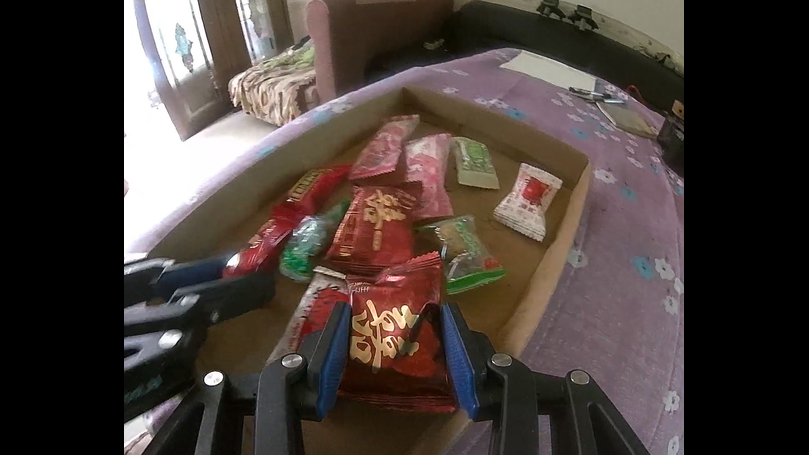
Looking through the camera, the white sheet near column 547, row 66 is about 0.456 metres away.
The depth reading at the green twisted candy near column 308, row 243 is 0.155 metres.
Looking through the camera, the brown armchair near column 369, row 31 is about 1.076 metres away.
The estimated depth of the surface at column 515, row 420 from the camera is 0.051 metres.
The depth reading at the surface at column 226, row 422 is 0.048 metres.
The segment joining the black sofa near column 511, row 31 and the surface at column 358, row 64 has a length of 0.846 metres.
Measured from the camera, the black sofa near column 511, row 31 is 1.112 metres away.
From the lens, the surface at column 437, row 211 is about 0.174 metres away.
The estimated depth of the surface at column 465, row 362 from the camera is 0.077 metres.
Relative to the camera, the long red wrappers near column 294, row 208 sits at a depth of 0.177 metres.
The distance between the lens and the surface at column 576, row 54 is 0.964 metres.
